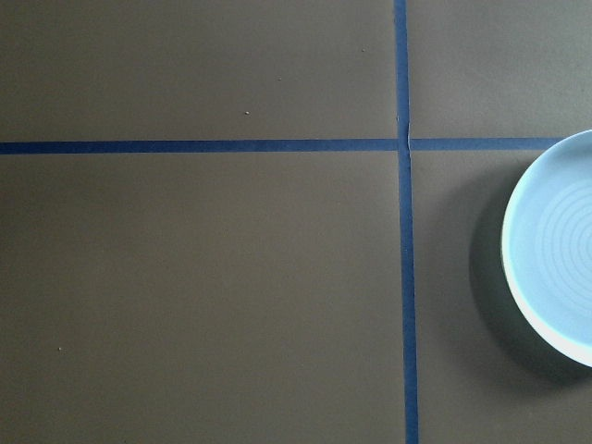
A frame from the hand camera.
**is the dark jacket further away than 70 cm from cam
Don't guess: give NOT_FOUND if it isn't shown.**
NOT_FOUND

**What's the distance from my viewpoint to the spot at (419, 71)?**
Approximately 35.9 cm

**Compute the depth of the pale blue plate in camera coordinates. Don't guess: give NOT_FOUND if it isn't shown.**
Approximately 34.3 cm

